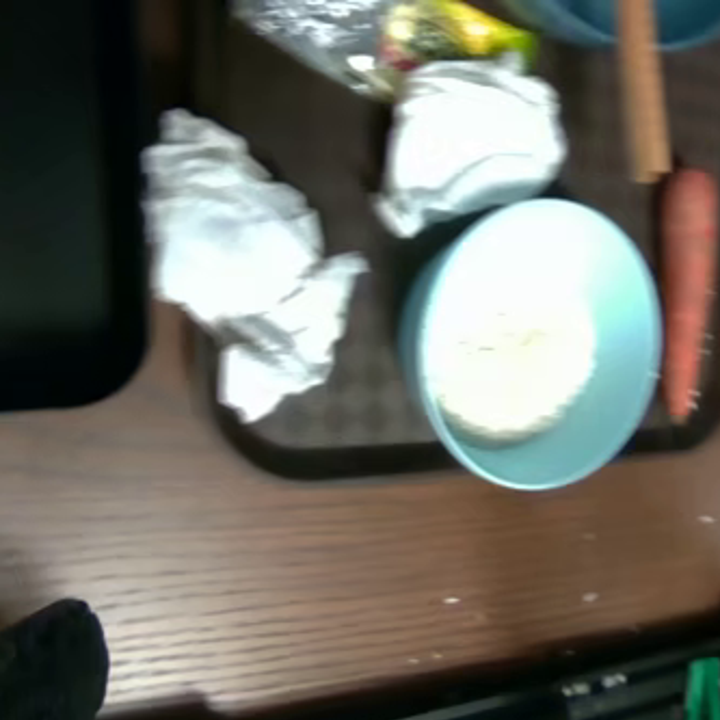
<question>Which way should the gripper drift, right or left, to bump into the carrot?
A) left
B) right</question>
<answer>B) right</answer>
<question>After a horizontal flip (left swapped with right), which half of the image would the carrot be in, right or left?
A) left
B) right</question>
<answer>A) left</answer>
